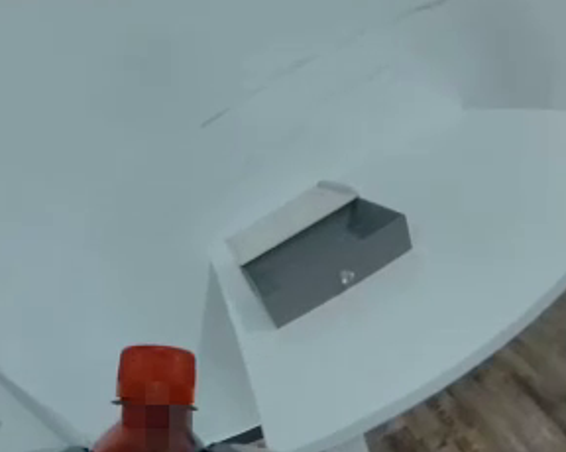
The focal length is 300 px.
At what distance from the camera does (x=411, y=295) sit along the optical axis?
1.277ft

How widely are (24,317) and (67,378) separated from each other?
0.844 feet

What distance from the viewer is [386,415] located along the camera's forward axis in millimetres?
271

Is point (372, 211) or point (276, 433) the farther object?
point (372, 211)

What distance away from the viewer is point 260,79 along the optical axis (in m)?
0.709

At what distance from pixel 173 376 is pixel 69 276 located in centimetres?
73.9

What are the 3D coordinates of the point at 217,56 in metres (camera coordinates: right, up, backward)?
(-0.120, 0.391, -0.667)

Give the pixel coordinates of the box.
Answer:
(321, 256)

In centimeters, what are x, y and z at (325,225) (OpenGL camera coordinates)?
(7.1, 0.2, -54.0)

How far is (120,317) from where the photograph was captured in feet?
2.301

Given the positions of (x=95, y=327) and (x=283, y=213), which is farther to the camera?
(x=95, y=327)

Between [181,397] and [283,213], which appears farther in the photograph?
[283,213]

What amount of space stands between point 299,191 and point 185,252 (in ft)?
1.060

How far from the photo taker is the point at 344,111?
78.8 cm

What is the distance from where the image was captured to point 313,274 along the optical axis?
42.7 centimetres

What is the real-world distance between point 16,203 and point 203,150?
1.613 ft

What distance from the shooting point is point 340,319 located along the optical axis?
1.314ft

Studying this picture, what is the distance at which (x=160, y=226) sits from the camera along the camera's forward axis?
27.33 inches
